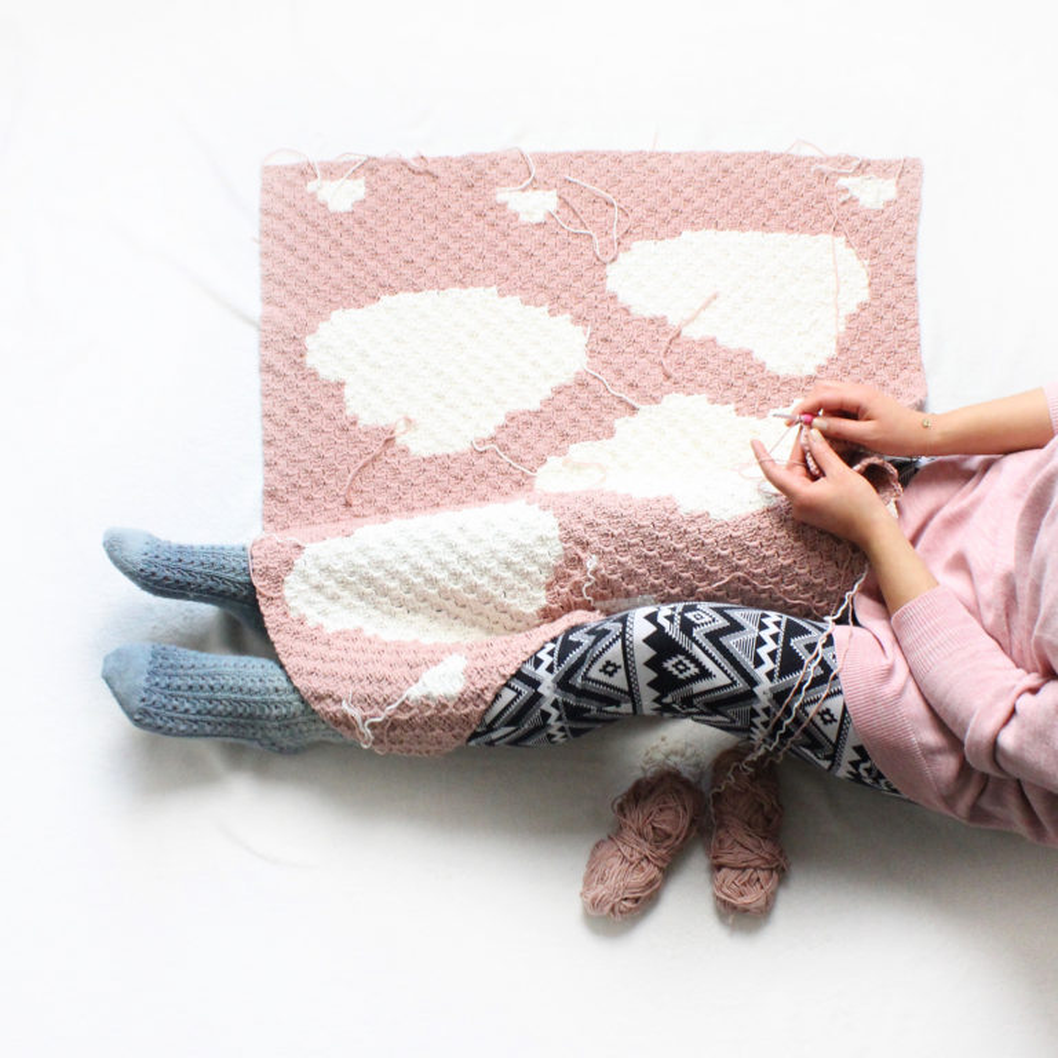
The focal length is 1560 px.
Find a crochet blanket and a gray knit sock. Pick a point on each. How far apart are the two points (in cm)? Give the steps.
Crochet blanket: at (548, 404), depth: about 197.6 cm
Gray knit sock: at (214, 696), depth: about 184.1 cm
Offset in the image plane: about 53.3 cm
Depth offset = 197.6 - 184.1 = 13.5 cm
Total distance = sqrt(offset in the image plane^2 + depth offset^2) = sqrt(53.3^2 + 13.5^2) = 55.0 cm
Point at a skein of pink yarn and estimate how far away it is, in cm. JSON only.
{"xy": [745, 832], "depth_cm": 182.4}
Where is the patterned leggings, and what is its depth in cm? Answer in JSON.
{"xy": [686, 685], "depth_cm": 173.6}
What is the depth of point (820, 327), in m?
1.996
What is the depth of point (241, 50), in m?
2.142
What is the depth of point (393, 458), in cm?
196.6
